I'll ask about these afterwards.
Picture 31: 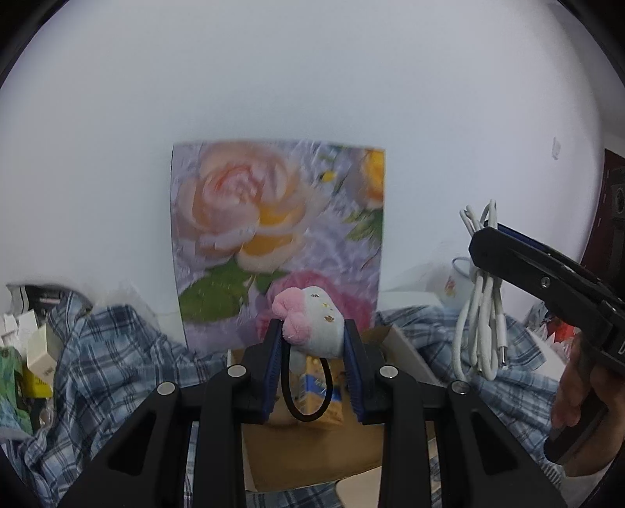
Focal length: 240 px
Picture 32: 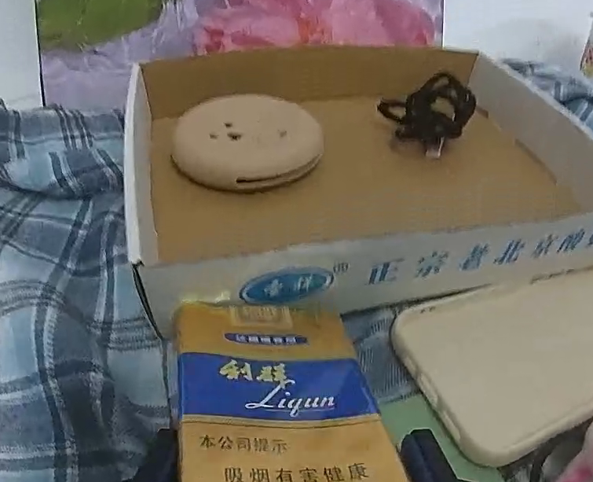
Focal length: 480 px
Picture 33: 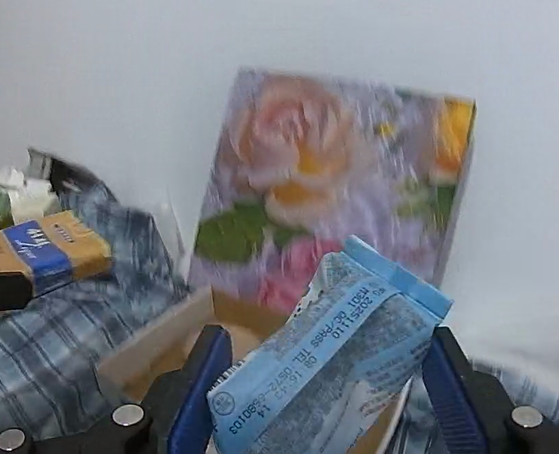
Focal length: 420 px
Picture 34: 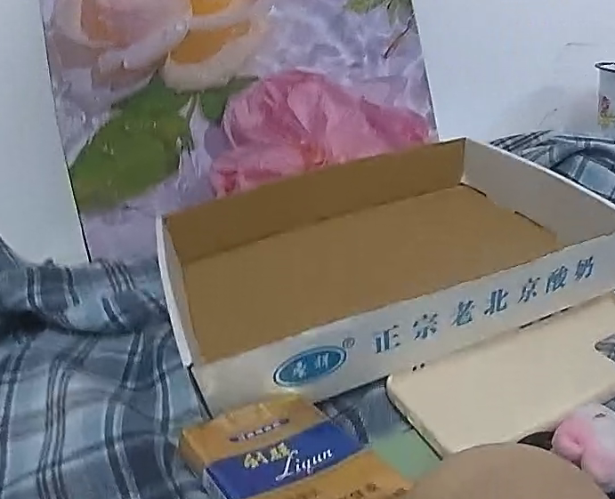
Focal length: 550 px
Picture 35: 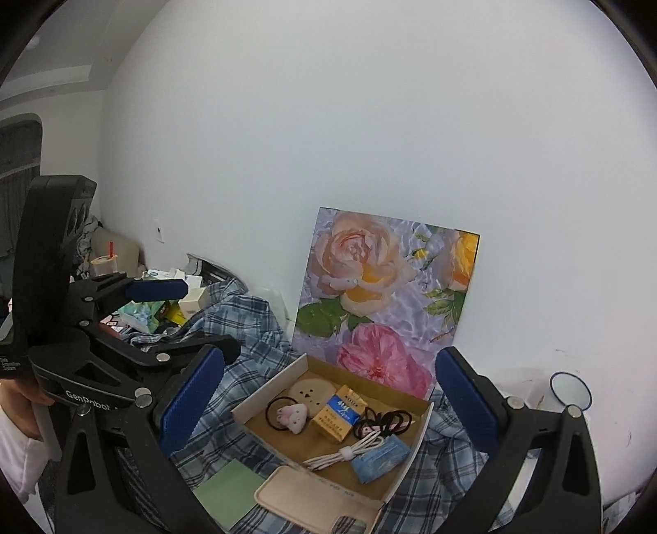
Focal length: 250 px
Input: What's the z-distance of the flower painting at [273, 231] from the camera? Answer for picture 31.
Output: 30.5 cm
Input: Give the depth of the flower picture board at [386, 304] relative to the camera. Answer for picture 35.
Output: 40.7 cm
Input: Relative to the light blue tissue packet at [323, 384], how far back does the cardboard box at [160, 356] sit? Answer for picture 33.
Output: 30.2 cm
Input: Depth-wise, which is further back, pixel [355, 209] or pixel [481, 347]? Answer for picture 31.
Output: pixel [355, 209]
